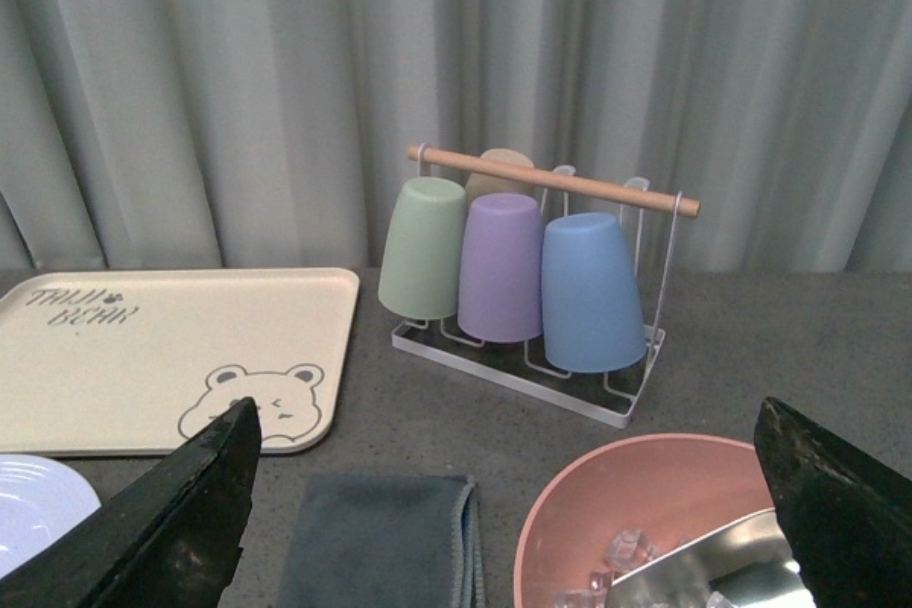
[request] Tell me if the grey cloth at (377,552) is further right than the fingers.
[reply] no
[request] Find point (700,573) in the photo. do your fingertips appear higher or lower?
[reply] higher
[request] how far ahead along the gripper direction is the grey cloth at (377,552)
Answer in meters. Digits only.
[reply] 0.171
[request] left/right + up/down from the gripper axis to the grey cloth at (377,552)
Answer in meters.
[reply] left 0.052 and down 0.278
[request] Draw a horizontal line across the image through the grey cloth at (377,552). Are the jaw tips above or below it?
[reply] above
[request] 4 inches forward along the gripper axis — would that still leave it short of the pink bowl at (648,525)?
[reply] yes
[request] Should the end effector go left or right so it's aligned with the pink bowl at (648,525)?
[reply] right
